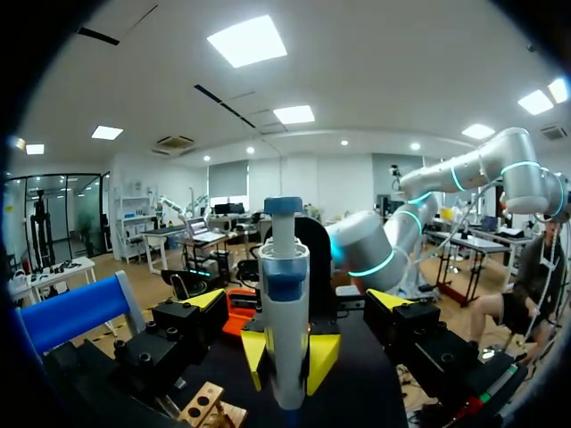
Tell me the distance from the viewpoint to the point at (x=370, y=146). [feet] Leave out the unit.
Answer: 13.9
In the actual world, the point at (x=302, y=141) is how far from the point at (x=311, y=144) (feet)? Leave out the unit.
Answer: 1.1
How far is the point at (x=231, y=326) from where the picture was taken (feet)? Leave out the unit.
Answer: 1.5
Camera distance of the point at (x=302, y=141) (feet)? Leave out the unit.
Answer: 13.1
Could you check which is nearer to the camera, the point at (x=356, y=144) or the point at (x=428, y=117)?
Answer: point at (x=428, y=117)
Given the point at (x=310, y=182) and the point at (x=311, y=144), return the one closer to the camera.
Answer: point at (x=311, y=144)
